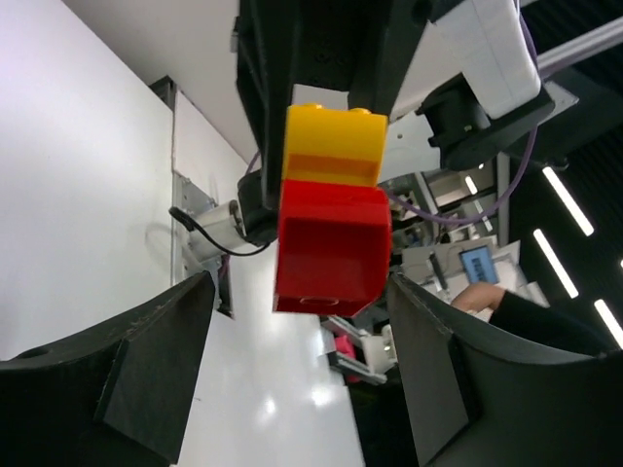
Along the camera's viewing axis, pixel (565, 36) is 259.6 cm out.
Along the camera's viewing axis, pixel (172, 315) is 10.9 cm out.
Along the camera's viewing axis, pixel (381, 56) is 14.3 cm out.
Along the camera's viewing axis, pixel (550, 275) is 371.3 cm out.
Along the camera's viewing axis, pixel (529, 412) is 5.4 cm out.
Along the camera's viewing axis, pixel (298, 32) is 14.2 cm out.
